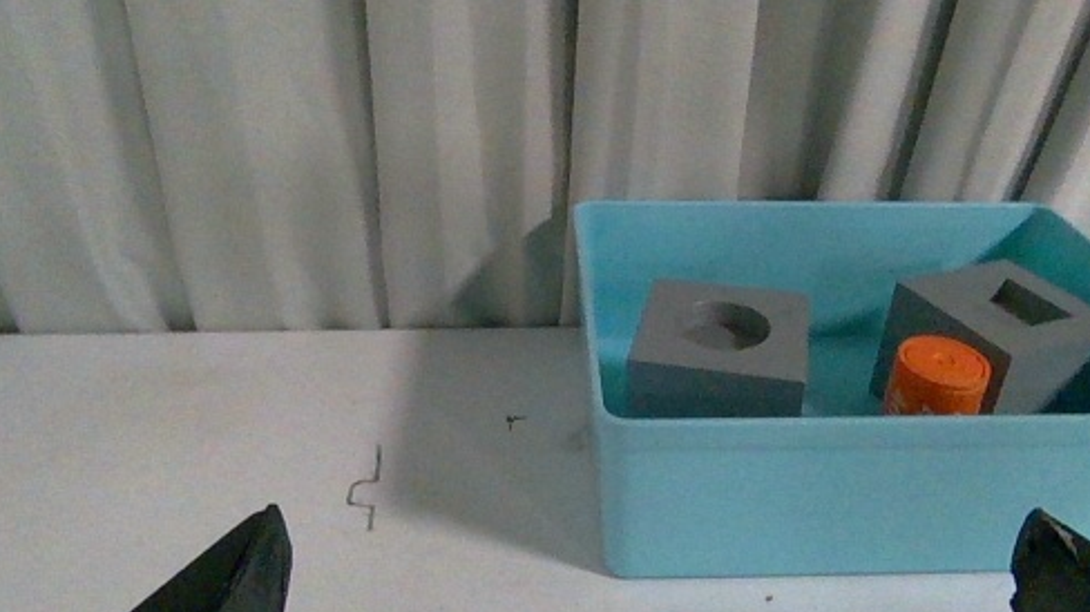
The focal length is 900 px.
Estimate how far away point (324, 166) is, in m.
0.563
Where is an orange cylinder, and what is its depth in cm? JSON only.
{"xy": [941, 376], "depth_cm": 44.7}
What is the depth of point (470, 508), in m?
0.479
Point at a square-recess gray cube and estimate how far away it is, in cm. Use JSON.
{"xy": [718, 351], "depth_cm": 44.2}
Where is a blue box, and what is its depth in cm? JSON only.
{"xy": [847, 488], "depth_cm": 40.1}
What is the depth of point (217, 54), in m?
0.515
